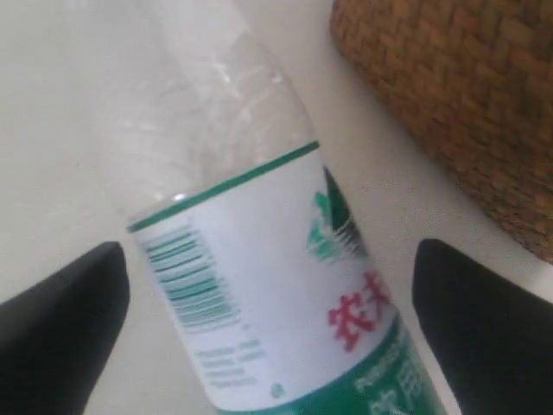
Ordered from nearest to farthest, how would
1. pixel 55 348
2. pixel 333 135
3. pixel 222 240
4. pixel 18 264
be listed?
1. pixel 55 348
2. pixel 222 240
3. pixel 18 264
4. pixel 333 135

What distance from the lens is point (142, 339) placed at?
0.09 m

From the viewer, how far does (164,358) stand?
0.327 feet

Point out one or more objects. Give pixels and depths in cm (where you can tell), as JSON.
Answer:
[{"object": "bottle", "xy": [259, 285], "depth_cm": 9.1}, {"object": "basket", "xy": [458, 104]}]

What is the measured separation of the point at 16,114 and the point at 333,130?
4.89 inches

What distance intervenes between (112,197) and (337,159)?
94 mm

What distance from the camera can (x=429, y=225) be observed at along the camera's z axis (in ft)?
0.64

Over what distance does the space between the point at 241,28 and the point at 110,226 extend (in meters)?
0.10

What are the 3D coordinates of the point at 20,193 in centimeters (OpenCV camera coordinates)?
(-9.2, 0.2, 15.5)

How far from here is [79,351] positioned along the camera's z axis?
7.0 centimetres

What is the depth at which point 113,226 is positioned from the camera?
0.16 m

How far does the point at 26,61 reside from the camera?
16.0 centimetres

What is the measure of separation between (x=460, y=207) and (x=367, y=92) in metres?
0.07

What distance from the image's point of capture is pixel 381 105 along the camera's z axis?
197mm

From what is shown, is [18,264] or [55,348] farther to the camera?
[18,264]

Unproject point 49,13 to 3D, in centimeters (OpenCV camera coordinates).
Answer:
(-8.6, -6.6, 16.4)

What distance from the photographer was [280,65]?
18.3 centimetres

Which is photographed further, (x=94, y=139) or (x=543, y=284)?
(x=543, y=284)
